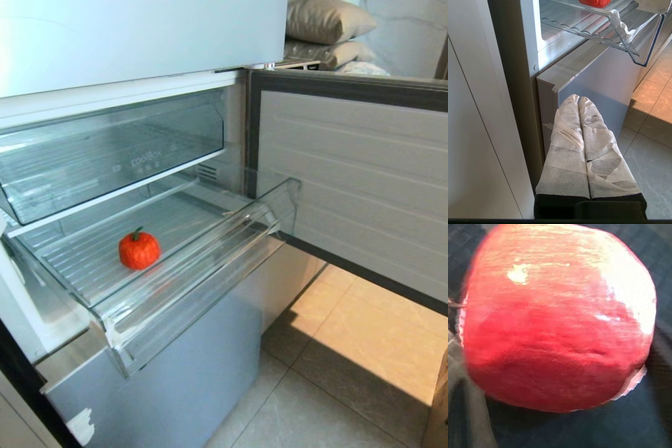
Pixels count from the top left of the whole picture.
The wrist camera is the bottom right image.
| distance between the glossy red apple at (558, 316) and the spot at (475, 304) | 2.8 cm |
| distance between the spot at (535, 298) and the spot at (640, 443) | 9.8 cm |
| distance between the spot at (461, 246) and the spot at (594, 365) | 13.0 cm |
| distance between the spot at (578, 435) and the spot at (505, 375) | 6.4 cm |
